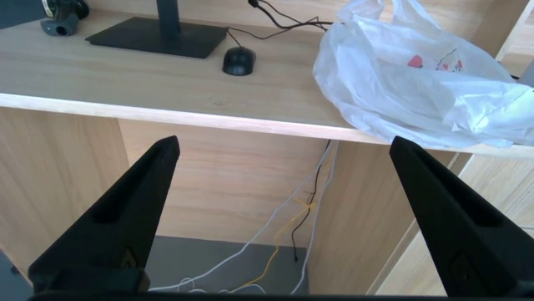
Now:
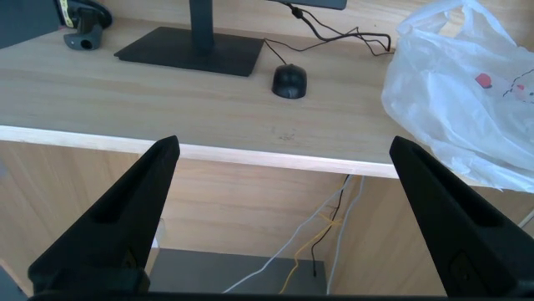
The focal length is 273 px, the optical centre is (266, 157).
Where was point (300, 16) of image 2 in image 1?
[256, 5]
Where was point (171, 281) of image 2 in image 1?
[157, 264]
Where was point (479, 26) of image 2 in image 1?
[409, 11]
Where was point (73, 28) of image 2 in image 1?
[52, 17]
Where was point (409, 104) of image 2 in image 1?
[328, 75]
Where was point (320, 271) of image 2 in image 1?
[302, 257]
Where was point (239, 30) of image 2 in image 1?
[211, 21]
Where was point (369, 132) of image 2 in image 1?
[298, 102]
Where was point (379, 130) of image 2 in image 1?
[308, 101]
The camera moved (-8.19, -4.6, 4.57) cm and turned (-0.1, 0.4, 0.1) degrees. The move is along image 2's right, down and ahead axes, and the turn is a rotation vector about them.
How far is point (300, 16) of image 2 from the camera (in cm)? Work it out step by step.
Same point in image 1: (256, 5)
Lens distortion: small
With the camera's turn undone = (256, 5) rotated by (0.1, -0.4, -0.1) degrees = (254, 4)
Parallax in x = 254 - 300 = -46 px
Pixels from centre = 254 - 266 = -12 px
Depth = (focal length × move right - pixels from centre × move ahead) / parallax = (273 × (-8.19) - (-12) × 4.57) / (-46) = (-2235.87 - (-54.84)) / (-46) = -2181.03 / (-46) = 47.4 cm
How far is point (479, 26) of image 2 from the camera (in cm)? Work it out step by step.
Same point in image 1: (409, 11)
Lens distortion: small
With the camera's turn undone = (409, 11) rotated by (0.1, -0.4, -0.1) degrees = (406, 11)
Parallax in x = 406 - 479 = -73 px
Pixels from centre = 406 - 266 = 140 px
Depth = (focal length × move right - pixels from centre × move ahead) / parallax = (273 × (-8.19) - 140 × 4.57) / (-73) = (-2235.87 - 639.8) / (-73) = -2875.67 / (-73) = 39.4 cm
